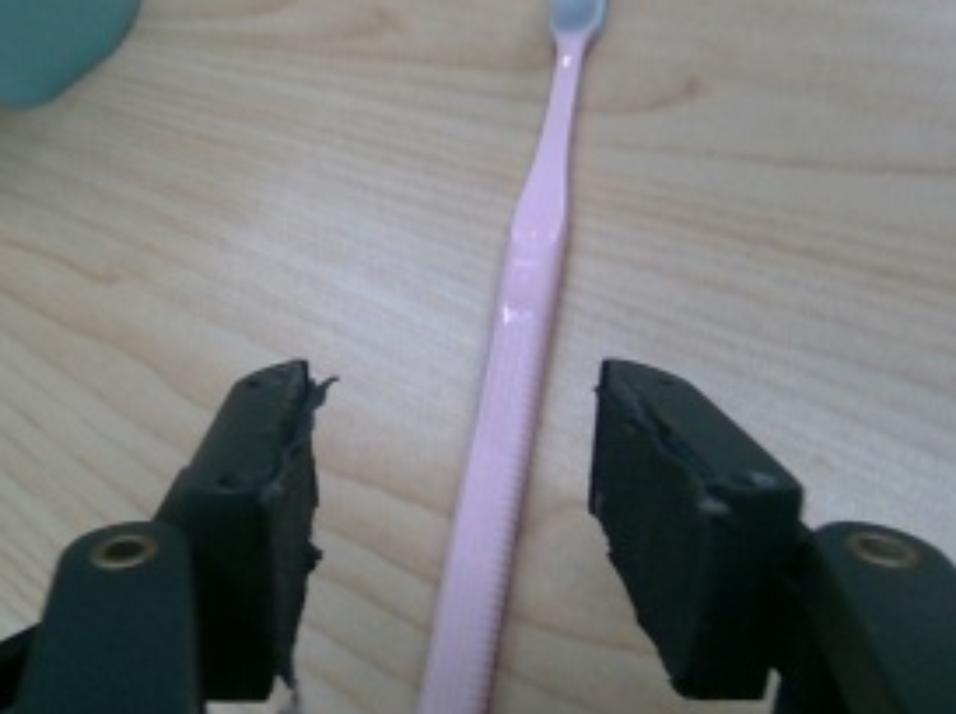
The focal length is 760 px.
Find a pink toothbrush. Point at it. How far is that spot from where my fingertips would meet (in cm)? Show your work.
Where the fingertips would meet: at (454, 425), depth ~ 11.2 cm
Pink toothbrush: at (513, 418), depth ~ 15.6 cm
Forward = object depth - fingertip depth = 15.6 - 11.2 = 4.4 cm
Right of the fingertips ~ 1.5 cm
Down from the fingertips ~ 0.1 cm
Straight-line distance = sqrt(forward**2 + right**2 + down**2) = sqrt(4.4**2 + 1.5**2 + 0.1**2) = 4.6 cm
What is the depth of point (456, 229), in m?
0.18
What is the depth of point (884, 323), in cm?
14.3
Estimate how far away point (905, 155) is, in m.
0.15
